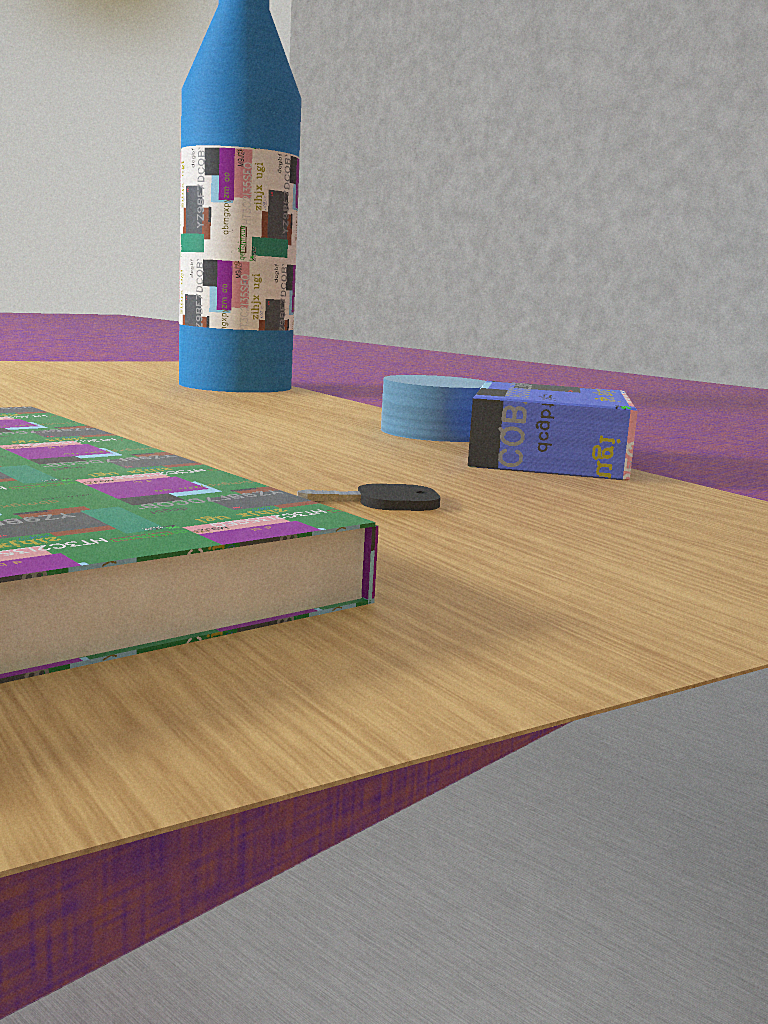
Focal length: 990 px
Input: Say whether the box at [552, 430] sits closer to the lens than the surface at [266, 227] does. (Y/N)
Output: Y
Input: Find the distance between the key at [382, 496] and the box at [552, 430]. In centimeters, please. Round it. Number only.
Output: 11
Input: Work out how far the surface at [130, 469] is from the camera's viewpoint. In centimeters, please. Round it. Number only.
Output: 27
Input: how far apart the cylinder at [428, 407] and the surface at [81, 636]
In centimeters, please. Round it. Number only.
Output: 31
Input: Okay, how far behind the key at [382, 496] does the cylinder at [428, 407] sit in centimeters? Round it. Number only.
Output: 15
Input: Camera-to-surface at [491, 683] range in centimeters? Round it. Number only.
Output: 19
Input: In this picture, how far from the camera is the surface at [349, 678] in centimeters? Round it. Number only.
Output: 19
